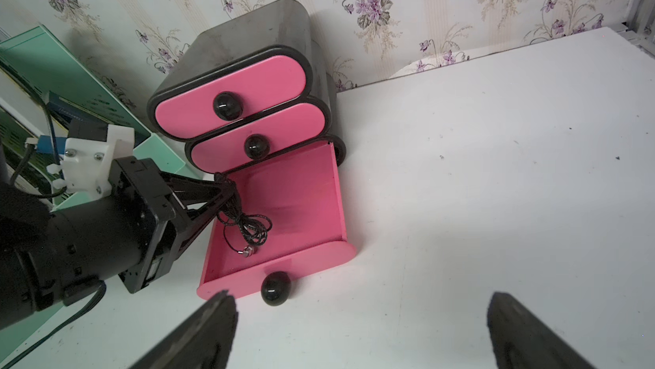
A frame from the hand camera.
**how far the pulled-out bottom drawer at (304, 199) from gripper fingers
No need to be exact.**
28 centimetres

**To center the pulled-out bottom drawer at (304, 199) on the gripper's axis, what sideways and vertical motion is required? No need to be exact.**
left by 7 centimetres / down by 13 centimetres

